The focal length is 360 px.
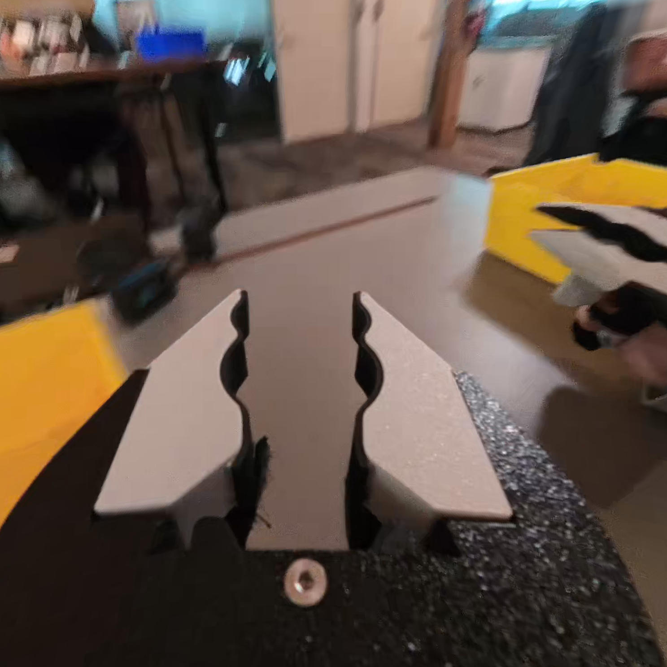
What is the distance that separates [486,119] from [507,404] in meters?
4.699

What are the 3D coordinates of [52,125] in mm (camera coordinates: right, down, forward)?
(-1120, -822, 1318)

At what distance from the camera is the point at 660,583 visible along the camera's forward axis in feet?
0.782

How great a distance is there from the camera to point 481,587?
52mm

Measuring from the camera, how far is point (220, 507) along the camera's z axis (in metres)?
0.069

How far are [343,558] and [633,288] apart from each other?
27.9 centimetres

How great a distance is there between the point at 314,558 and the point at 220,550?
1.5cm

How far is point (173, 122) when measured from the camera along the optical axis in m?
3.415

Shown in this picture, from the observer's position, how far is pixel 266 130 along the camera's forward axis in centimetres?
390.4

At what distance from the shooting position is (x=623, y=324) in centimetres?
29.5

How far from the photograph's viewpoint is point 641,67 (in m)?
1.559

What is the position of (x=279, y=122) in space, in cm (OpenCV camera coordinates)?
(-63.8, -232.1, 392.3)

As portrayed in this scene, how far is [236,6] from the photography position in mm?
3153

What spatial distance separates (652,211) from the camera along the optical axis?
282 mm

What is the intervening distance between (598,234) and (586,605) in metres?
0.296

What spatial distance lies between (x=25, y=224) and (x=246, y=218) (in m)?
1.629

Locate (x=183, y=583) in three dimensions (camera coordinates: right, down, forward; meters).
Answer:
(-0.021, 0.034, 0.048)
